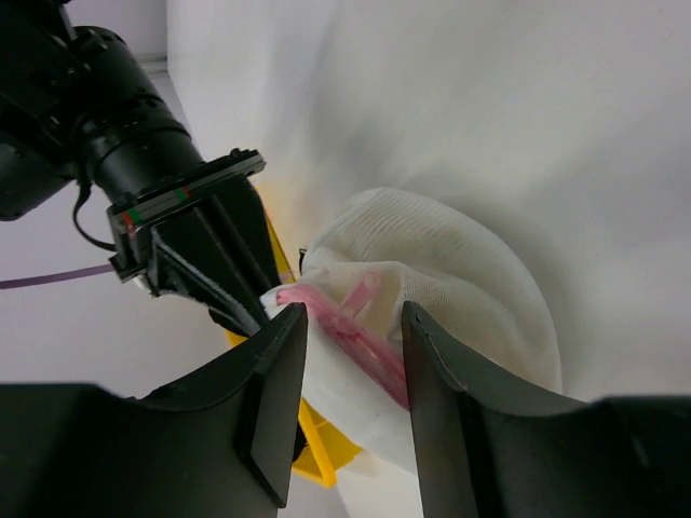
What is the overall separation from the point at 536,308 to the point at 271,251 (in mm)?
124

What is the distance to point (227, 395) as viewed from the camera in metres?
0.070

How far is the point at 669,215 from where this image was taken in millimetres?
150

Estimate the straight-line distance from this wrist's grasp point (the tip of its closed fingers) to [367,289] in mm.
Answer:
11

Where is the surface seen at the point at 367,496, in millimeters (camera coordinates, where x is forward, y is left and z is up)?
(524, -21, -297)

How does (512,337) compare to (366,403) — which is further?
(512,337)

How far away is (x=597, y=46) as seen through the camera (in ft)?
0.503

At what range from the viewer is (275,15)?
1.152 ft

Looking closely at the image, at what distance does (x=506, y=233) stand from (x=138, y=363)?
22.90 inches

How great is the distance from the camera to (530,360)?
0.572ft

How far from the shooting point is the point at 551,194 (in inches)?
7.38

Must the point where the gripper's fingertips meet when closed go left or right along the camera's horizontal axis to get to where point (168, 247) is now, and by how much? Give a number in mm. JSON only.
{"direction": "left", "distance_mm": 82}

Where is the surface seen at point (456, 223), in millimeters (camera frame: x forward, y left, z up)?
(187, -47, 16)

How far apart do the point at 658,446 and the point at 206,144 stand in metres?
0.717

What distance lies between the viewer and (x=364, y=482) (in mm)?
521

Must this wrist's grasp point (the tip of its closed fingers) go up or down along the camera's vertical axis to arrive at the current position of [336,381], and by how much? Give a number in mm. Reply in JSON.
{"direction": "down", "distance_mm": 25}

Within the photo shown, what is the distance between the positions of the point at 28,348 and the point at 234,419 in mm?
657

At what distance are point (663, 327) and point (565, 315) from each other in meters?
0.042

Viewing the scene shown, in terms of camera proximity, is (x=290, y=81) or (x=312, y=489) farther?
(x=312, y=489)

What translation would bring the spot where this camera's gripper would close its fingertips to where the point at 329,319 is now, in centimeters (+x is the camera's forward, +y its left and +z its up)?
(0.1, 0.8, -0.2)

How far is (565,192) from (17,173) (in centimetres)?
28.0

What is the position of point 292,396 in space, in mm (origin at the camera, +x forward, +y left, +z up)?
(110, 15, -36)

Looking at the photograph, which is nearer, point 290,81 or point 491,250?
point 491,250

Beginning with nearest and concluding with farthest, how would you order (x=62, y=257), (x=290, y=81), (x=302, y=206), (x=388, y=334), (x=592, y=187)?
(x=388, y=334)
(x=592, y=187)
(x=290, y=81)
(x=302, y=206)
(x=62, y=257)

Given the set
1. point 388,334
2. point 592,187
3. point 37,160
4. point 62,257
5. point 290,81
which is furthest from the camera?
point 62,257

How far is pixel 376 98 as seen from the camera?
0.894 ft

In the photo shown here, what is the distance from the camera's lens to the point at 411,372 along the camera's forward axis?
11.6 centimetres
